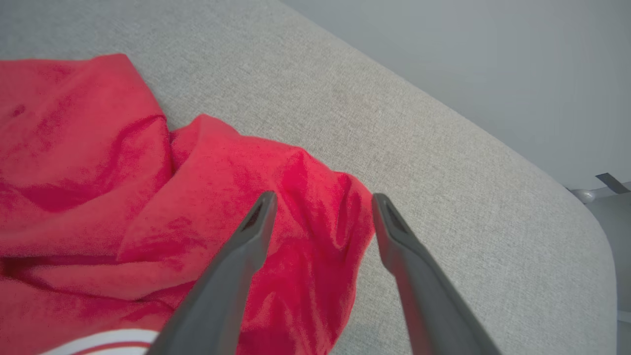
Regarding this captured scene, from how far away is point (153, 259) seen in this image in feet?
0.381

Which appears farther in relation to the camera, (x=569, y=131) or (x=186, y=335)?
(x=569, y=131)

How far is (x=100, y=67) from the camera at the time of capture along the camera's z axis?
0.158m

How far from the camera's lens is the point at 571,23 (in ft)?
0.921

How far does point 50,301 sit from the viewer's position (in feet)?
0.373

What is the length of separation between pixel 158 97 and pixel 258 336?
181mm

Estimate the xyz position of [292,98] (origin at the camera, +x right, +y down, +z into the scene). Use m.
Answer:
(-0.020, -0.070, 0.217)

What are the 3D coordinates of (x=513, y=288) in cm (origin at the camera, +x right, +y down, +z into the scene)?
(18.4, 10.4, 21.6)

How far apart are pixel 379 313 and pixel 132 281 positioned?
0.157 meters

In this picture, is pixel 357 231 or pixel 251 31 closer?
pixel 357 231

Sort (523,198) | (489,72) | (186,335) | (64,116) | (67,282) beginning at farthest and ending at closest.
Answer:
(489,72), (523,198), (64,116), (67,282), (186,335)

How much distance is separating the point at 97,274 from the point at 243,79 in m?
0.169

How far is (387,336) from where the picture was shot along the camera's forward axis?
6.75 inches

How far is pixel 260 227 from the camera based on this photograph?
86 mm

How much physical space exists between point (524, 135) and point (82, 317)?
611 millimetres

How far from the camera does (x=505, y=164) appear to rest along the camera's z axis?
0.270 metres

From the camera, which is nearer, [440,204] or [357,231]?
[357,231]

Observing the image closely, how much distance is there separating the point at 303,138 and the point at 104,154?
0.133 m

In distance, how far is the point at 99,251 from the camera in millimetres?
118

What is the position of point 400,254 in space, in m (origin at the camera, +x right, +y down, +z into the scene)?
(0.028, 0.026, 0.079)

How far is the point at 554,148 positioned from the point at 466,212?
0.358 metres

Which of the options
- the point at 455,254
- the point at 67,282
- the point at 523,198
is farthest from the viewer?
the point at 523,198

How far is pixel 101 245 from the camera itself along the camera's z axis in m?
0.117
